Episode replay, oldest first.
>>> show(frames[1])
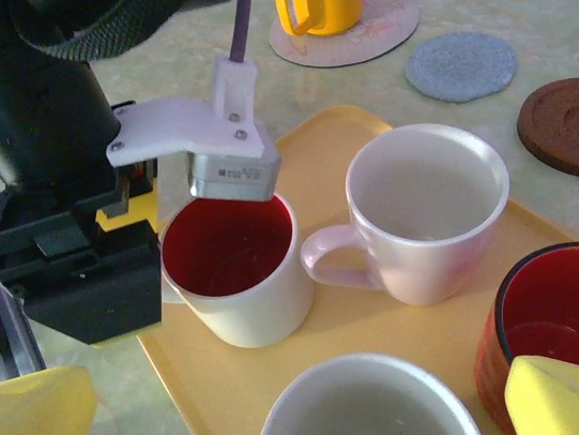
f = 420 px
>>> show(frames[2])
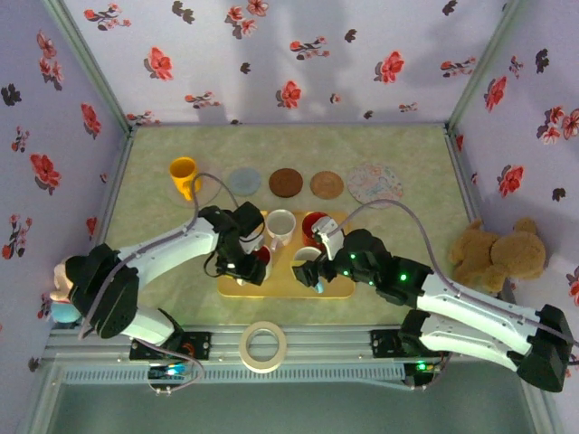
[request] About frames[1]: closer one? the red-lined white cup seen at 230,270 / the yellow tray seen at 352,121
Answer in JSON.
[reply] {"answer": "red-lined white cup"}
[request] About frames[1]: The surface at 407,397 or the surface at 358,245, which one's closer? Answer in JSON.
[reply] {"answer": "surface at 407,397"}
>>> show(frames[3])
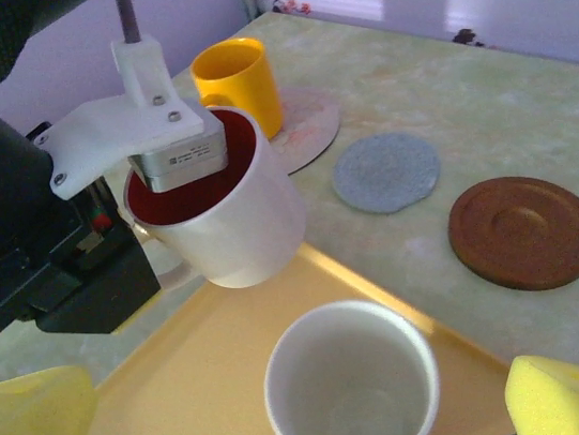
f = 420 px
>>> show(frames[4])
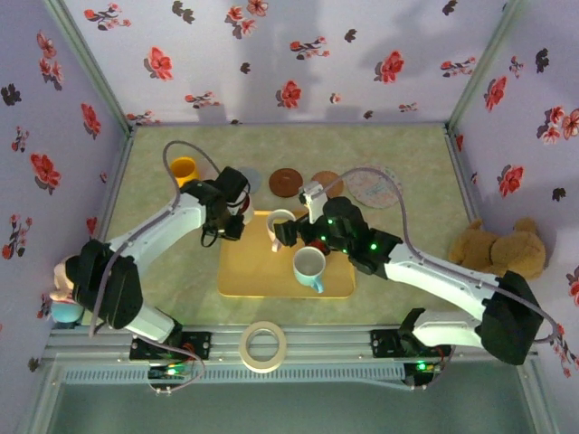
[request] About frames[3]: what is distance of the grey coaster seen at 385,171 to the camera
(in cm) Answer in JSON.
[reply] {"answer_cm": 41.1}
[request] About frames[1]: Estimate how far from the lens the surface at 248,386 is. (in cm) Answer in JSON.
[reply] {"answer_cm": 27.2}
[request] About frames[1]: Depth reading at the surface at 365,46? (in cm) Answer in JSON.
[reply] {"answer_cm": 46.7}
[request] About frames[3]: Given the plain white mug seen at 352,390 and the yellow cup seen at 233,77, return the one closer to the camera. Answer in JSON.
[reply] {"answer": "plain white mug"}
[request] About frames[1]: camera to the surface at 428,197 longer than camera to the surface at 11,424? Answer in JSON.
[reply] {"answer": true}
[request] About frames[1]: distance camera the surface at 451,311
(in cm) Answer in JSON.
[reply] {"answer_cm": 27.4}
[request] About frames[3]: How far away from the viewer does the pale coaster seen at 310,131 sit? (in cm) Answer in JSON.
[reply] {"answer_cm": 48.4}
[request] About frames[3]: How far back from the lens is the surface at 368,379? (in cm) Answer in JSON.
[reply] {"answer_cm": 27.2}
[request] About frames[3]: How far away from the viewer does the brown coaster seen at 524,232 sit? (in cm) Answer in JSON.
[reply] {"answer_cm": 33.2}
